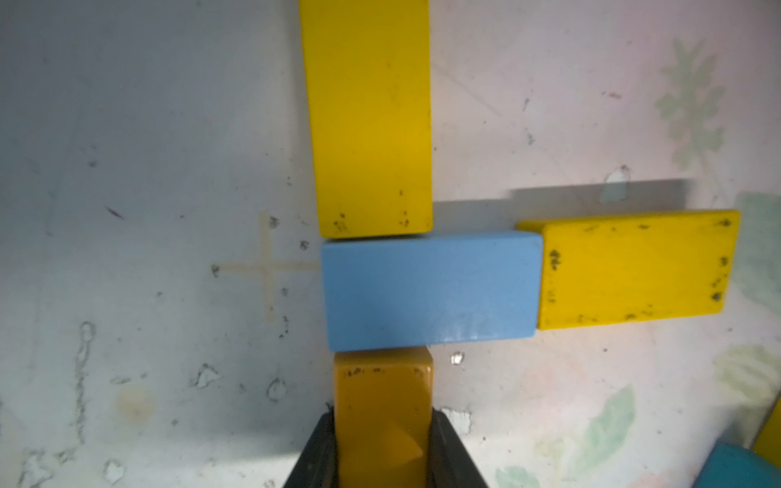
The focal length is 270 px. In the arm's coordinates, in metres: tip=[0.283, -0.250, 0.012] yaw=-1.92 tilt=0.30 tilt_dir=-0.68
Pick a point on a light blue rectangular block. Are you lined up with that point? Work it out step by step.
Light blue rectangular block: pixel (431, 292)
Going straight down, the gripper lands at: (383, 414)
Offset right in the image ≈ 0.011 m
Offset up in the image ≈ 0.045 m
Image right, in the arm's axes = (cos(yaw), sin(yaw)) = (cos(-1.92), sin(-1.92)) = (-0.342, -0.940)
Image up, in the arm's axes = (-sin(yaw), cos(yaw)) = (0.940, -0.342)
Move = offset right × image right + offset up × image up = 0.011 × (-0.342, -0.940) + 0.045 × (0.940, -0.342) = (0.039, -0.026) m
New position = tip + move = (0.283, -0.250) + (0.039, -0.026) = (0.322, -0.276) m
Length of the move = √(0.039² + (-0.026)²) = 0.047 m
Lined up (within 0.02 m)? 0.047 ≥ 0.02, so no
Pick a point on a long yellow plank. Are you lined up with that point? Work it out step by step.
Long yellow plank: pixel (368, 118)
Going straight down, the gripper lands at: (383, 414)
Offset right in the image ≈ -0.005 m
Offset up in the image ≈ 0.086 m
Image right, in the arm's axes = (cos(yaw), sin(yaw)) = (cos(-1.92), sin(-1.92)) = (-0.342, -0.940)
Image up, in the arm's axes = (-sin(yaw), cos(yaw)) = (0.940, -0.342)
Move = offset right × image right + offset up × image up = -0.005 × (-0.342, -0.940) + 0.086 × (0.940, -0.342) = (0.083, -0.025) m
New position = tip + move = (0.283, -0.250) + (0.083, -0.025) = (0.366, -0.275) m
Length of the move = √(0.083² + (-0.025)²) = 0.087 m
Lined up (within 0.02 m)? 0.087 ≥ 0.02, so no
